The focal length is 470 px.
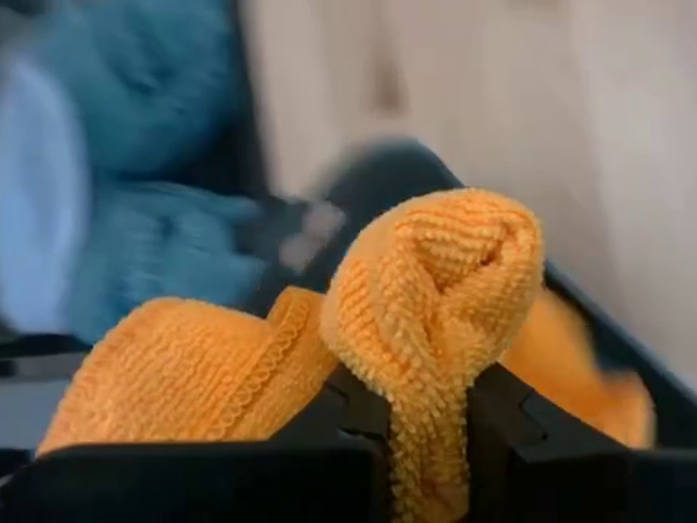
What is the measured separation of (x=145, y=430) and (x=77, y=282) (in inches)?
20.35

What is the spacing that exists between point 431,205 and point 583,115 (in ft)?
0.59

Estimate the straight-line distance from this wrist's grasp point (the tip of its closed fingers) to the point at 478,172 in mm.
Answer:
169

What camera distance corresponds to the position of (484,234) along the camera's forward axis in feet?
0.29

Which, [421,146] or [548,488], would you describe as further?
[421,146]

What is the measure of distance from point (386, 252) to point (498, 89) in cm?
19.7

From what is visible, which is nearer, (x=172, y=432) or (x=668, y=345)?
(x=172, y=432)

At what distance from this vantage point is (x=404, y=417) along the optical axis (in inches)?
2.81

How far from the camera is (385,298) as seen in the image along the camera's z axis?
83 millimetres

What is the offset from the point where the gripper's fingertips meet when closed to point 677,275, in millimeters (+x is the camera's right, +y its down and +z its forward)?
(141, -12, 107)

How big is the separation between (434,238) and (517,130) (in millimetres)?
183

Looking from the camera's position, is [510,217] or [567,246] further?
[567,246]

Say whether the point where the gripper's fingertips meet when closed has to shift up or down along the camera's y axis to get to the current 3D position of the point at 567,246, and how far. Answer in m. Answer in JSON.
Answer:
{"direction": "up", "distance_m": 0.027}

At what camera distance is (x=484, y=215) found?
0.09 meters

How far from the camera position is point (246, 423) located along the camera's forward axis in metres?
0.09

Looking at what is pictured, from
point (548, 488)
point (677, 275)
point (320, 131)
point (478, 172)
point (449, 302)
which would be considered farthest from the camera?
point (320, 131)

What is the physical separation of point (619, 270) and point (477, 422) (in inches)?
7.67

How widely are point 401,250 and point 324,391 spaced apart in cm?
3.0

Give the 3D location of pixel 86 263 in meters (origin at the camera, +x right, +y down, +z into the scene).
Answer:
(-0.286, 0.002, 0.530)

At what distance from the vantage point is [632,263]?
0.22 meters

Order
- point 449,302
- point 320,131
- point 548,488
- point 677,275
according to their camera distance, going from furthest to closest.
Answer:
point 320,131, point 677,275, point 449,302, point 548,488

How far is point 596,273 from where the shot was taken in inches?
9.07

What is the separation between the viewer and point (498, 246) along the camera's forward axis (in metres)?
0.09

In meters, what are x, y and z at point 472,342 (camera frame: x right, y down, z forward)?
(0.022, 0.014, 0.084)

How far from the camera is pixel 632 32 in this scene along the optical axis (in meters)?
0.22

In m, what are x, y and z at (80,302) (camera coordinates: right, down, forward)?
(-0.299, 0.046, 0.541)

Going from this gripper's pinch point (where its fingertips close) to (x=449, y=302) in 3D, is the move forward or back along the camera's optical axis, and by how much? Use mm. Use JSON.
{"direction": "back", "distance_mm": 21}
